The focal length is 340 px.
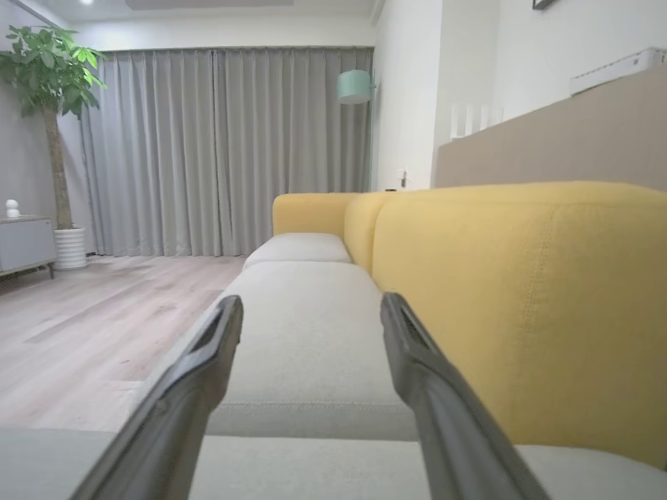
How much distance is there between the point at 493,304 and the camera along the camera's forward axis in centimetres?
53.6

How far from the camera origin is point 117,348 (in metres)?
1.398

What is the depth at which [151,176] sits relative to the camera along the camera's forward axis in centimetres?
349.9

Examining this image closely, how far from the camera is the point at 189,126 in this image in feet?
11.361

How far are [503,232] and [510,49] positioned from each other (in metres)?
1.430

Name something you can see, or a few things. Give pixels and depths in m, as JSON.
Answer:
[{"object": "yellow backrest", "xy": [543, 305], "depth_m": 0.476}, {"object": "pale wooden floor", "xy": [36, 339], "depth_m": 1.445}, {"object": "potted plant", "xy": [46, 82], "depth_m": 2.600}]

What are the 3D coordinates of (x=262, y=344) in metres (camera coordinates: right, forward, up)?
(-0.139, 0.657, -0.186)

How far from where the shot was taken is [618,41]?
40.69 inches

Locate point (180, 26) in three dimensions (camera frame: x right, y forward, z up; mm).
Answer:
(-1452, 3279, 2125)

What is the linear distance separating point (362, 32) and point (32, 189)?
10.727 ft

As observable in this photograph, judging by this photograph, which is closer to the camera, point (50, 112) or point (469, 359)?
point (469, 359)

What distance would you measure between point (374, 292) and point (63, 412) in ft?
3.429

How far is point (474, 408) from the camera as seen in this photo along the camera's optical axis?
0.068 m

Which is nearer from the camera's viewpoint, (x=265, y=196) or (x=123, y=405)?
(x=123, y=405)

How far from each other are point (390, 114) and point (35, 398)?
2.685 metres

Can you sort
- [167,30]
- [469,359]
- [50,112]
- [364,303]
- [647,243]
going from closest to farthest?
[647,243], [469,359], [364,303], [50,112], [167,30]

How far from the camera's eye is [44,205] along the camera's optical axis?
2830mm

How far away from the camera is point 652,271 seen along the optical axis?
0.463 m
